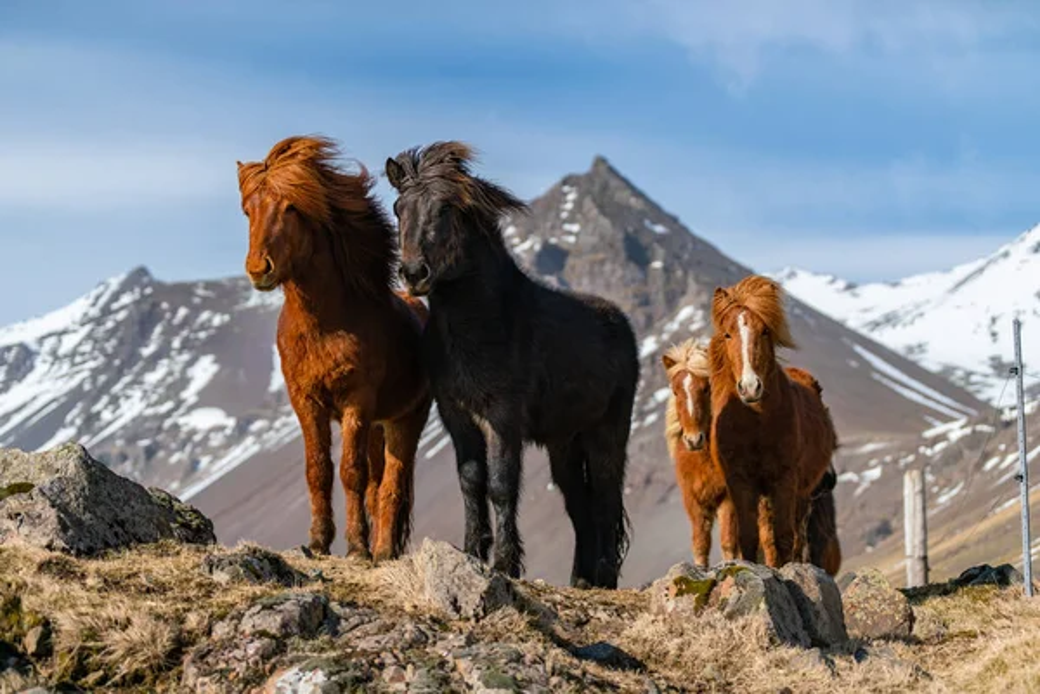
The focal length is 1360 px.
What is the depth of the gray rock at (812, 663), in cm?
1136.7
